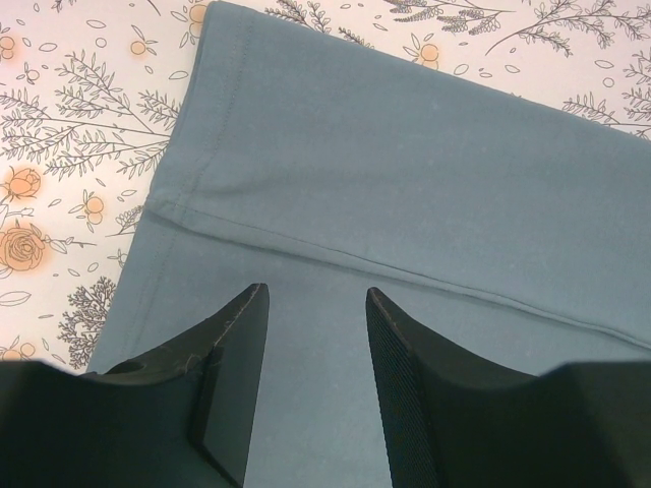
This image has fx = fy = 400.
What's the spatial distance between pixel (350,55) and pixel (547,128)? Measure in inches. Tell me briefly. The distance from pixel (350,55) to pixel (547,128) is 5.0 in.
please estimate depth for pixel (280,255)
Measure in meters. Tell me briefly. Measured from the camera, pixel (280,255) is 0.239 m away.
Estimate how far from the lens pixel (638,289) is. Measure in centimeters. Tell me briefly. From the lens, pixel (638,289) is about 23.9 cm away.
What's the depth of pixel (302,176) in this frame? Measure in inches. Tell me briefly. In this image, the depth of pixel (302,176) is roughly 9.3 in.
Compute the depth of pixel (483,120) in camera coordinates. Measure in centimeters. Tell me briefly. Measured from the camera, pixel (483,120) is 23.6 cm away.
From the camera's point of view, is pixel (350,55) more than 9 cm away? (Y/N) Y.
